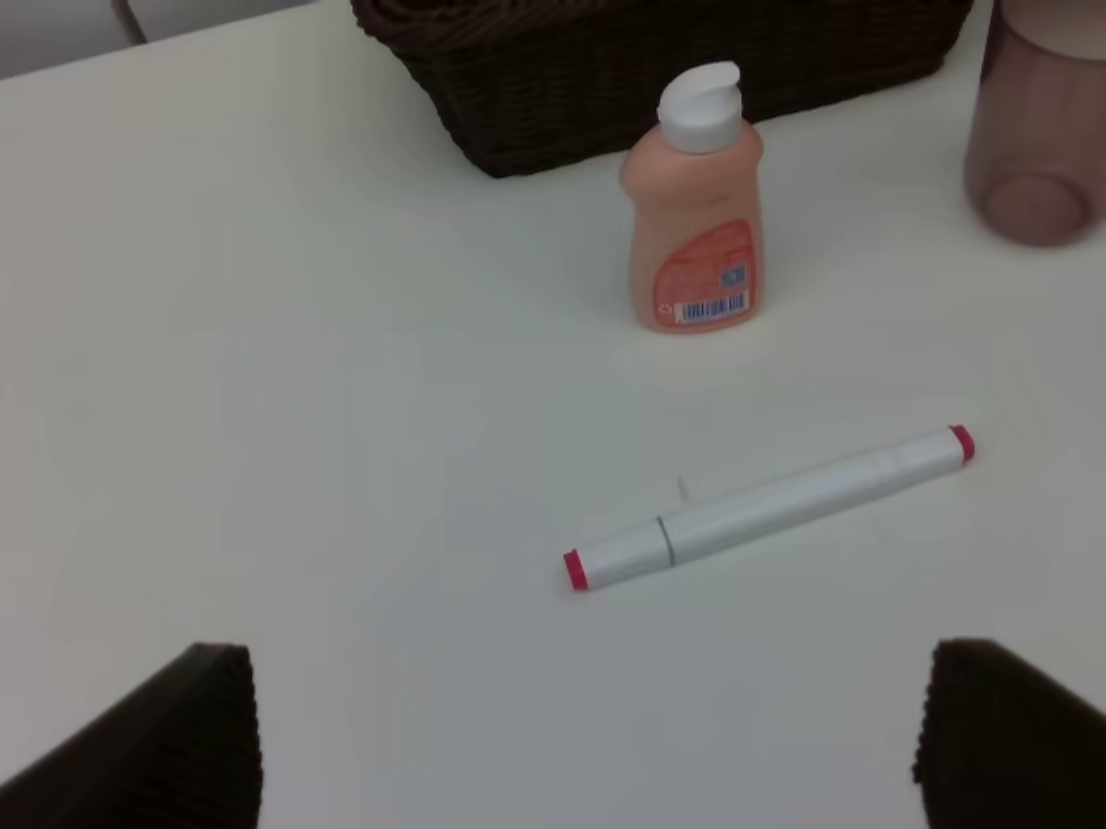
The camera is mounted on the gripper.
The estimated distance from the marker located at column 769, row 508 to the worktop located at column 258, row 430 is 21cm.
